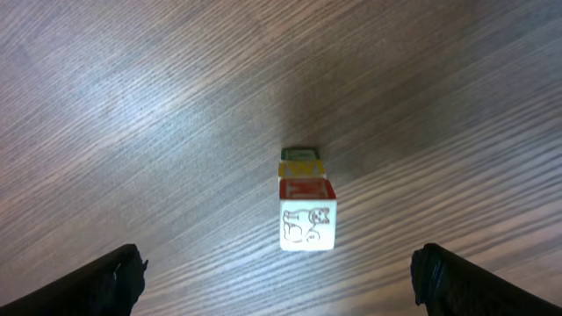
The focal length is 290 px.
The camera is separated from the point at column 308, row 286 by 27.5 cm.
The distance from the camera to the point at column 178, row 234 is 26.1 cm.
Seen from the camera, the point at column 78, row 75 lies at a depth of 21.8 cm.
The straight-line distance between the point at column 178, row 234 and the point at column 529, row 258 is 32.3 cm.
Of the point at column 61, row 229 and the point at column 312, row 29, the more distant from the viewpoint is the point at column 61, row 229.
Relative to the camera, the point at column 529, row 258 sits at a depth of 25.9 cm.
